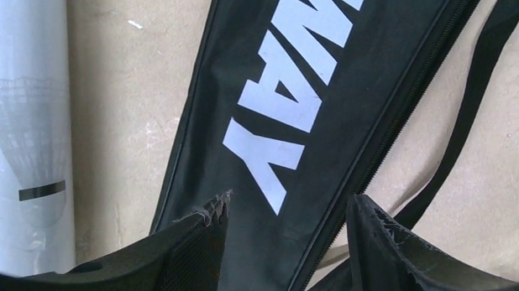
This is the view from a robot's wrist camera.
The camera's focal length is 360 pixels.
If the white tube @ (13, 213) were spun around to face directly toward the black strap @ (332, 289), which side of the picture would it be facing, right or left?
right

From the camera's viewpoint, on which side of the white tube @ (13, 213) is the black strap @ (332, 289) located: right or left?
right

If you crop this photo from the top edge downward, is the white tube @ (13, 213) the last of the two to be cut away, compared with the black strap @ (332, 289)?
no

